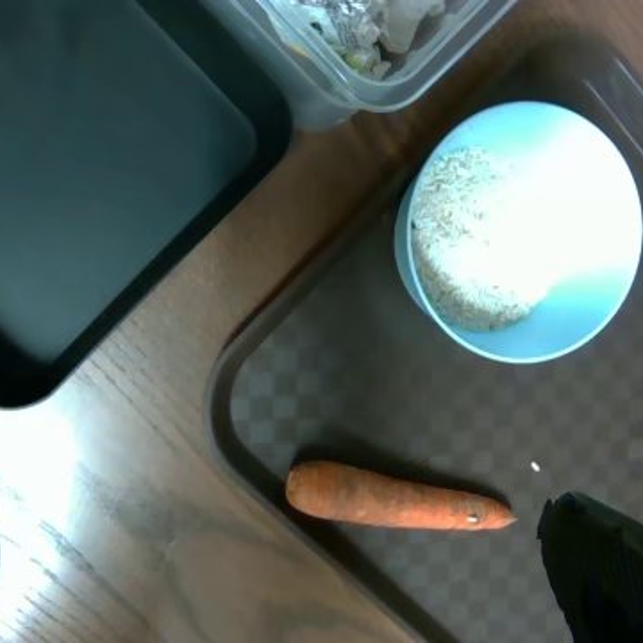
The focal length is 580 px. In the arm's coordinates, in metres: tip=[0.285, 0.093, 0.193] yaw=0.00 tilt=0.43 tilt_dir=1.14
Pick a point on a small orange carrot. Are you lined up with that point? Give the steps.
Small orange carrot: at (338, 492)
Spot straight below the gripper: (187, 361)
Error right in the image ≈ 0.071 m
Error up in the image ≈ -0.061 m
Image right, in the arm's axes = (cos(yaw), sin(yaw)) = (cos(0.00), sin(0.00)) = (1.000, 0.000)
Image up, in the arm's axes = (-sin(yaw), cos(yaw)) = (0.000, 1.000)
Move = error right · image right + error up · image up = 0.071 · (1.000, 0.000) + (-0.061) · (0.000, 1.000) = (0.071, -0.061) m
Target = tip + move = (0.285, 0.093) + (0.071, -0.061) = (0.356, 0.032) m
Distance to move = √(0.071² + (-0.061)²) = 0.094 m
Lined up (within 0.02 m)? 0.094 ≥ 0.02, so no
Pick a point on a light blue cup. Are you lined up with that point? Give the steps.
Light blue cup: at (572, 181)
Spot straight below the gripper: (187, 361)
Error right in the image ≈ 0.192 m
Error up in the image ≈ 0.093 m
Image right, in the arm's axes = (cos(yaw), sin(yaw)) = (cos(0.00), sin(0.00)) = (1.000, 0.000)
Image up, in the arm's axes = (-sin(yaw), cos(yaw)) = (0.000, 1.000)
Move = error right · image right + error up · image up = 0.192 · (1.000, 0.000) + 0.093 · (0.000, 1.000) = (0.192, 0.093) m
Target = tip + move = (0.285, 0.093) + (0.192, 0.093) = (0.477, 0.186) m
Distance to move = √(0.192² + 0.093²) = 0.213 m
Lined up (within 0.02 m)? 0.213 ≥ 0.02, so no
